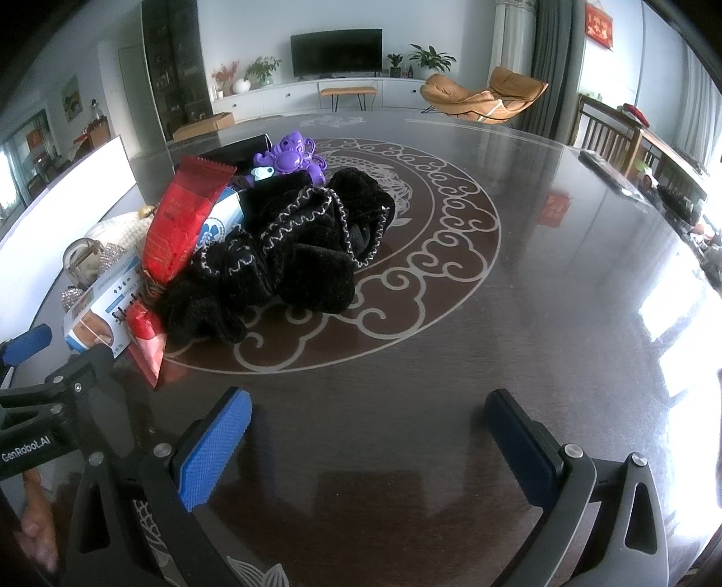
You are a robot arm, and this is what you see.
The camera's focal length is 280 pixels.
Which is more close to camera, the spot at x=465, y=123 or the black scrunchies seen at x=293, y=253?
the black scrunchies seen at x=293, y=253

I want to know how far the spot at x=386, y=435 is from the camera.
10.3 centimetres

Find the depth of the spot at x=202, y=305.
10.1 centimetres

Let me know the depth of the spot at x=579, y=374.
11.3 centimetres

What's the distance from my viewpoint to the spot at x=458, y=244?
17.4 centimetres

